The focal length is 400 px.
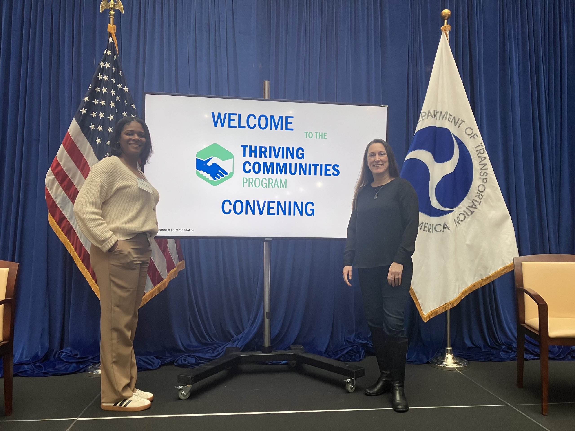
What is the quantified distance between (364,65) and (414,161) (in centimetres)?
108

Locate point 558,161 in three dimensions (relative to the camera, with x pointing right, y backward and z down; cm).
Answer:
(243, -362, -48)

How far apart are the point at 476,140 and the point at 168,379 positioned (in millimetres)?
2820

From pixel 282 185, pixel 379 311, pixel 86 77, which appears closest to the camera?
pixel 379 311

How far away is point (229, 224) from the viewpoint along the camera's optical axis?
2.73 m

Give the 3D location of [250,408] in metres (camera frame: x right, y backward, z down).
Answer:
(-0.20, -2.22, 1.06)

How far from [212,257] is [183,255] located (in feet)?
0.78

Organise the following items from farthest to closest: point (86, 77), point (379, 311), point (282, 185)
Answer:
point (86, 77), point (282, 185), point (379, 311)

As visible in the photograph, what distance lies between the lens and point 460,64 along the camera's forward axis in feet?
11.8

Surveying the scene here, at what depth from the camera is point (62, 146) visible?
2.75 metres

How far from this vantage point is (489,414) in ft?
7.09

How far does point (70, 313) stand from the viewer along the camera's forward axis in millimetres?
3096

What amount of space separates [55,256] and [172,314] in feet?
3.33

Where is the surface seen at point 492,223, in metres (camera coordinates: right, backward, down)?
(1.53, -3.00, 0.06)

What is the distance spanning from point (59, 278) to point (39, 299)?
0.20 m

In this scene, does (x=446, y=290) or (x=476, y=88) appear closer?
(x=446, y=290)

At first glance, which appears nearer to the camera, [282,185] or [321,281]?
[282,185]

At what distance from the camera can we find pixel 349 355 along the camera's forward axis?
3.20 metres

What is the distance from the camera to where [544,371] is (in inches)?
85.4

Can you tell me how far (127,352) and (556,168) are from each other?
12.3 ft

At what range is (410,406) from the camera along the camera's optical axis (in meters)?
2.26

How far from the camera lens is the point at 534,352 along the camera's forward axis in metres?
3.23
